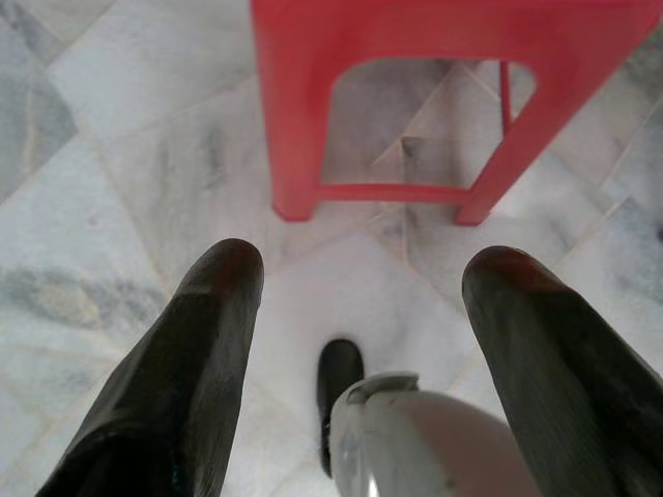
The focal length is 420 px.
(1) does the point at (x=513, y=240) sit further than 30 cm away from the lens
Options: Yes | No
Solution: Yes
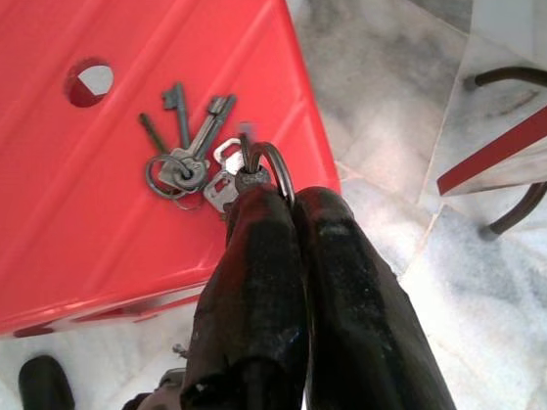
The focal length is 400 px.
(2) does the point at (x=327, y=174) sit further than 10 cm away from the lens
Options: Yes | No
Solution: Yes
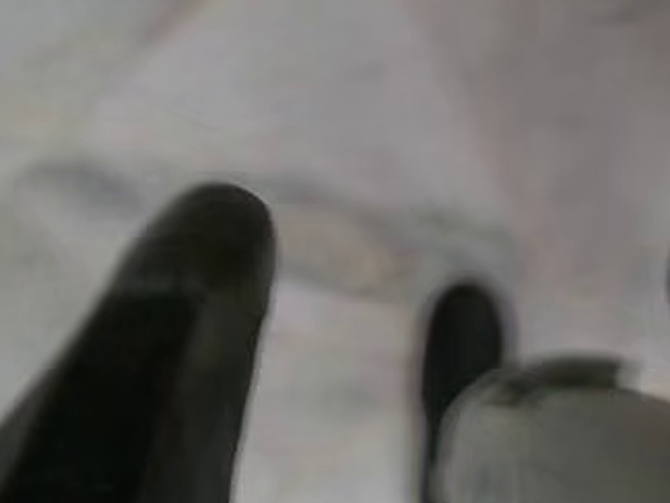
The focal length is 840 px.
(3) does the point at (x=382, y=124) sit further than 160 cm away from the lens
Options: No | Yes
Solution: No
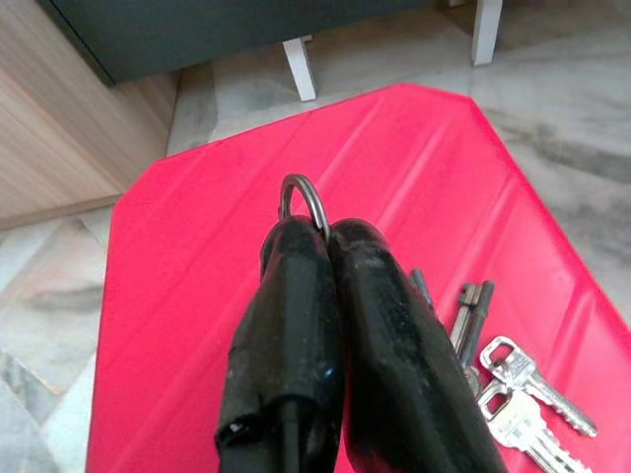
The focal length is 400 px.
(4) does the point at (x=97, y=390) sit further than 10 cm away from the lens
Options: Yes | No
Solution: Yes
